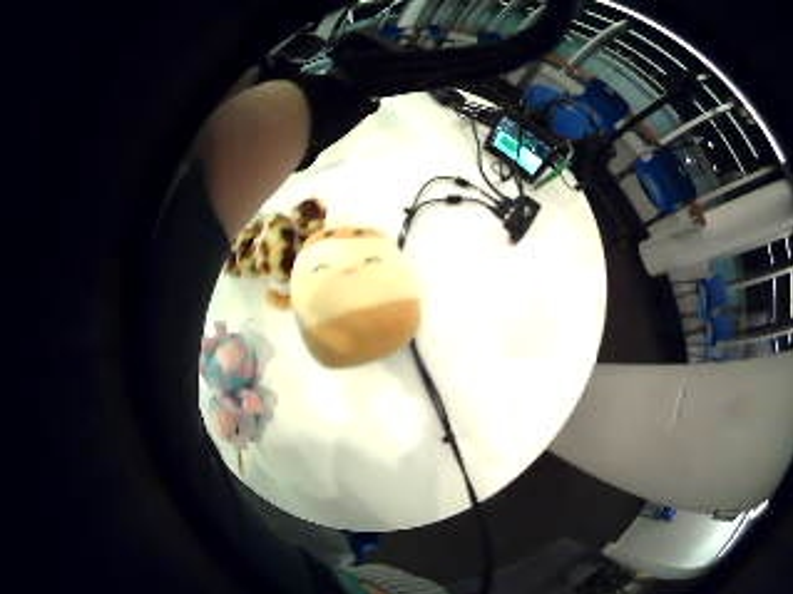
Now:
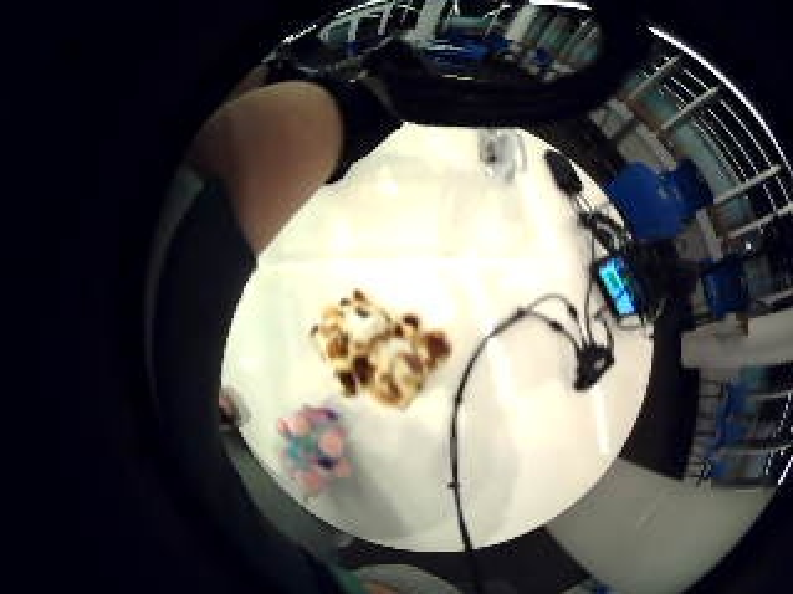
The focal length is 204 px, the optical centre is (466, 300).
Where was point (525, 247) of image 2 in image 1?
[407, 139]
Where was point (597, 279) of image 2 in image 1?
[494, 151]
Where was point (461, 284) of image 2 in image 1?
[346, 175]
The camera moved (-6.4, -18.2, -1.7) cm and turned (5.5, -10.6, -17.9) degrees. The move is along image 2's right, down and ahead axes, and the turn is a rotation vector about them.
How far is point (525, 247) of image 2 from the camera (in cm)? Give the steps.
In image 1: (407, 139)
Lens distortion: too large to triangulate
Depth by eye: about 33.5 cm
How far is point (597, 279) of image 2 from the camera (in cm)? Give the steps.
In image 1: (494, 151)
Lens distortion: too large to triangulate
Depth by eye: about 35.2 cm
